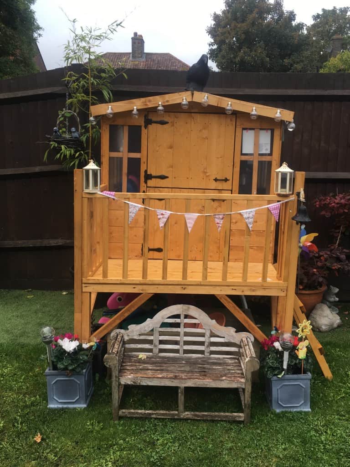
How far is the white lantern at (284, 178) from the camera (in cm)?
312.9
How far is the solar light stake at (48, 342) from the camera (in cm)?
282.4
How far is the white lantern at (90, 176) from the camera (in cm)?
313.3
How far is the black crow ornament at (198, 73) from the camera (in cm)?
385.9
